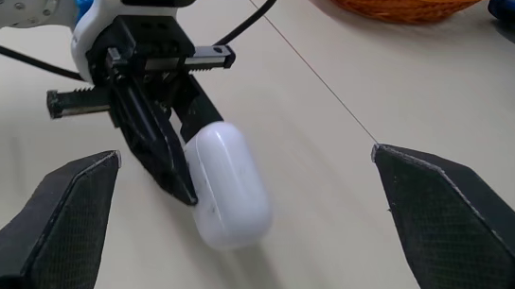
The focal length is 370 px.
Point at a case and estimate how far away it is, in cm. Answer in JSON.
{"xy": [226, 182], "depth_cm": 15.0}
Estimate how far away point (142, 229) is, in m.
0.267
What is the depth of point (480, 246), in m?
0.063
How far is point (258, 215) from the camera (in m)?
0.147
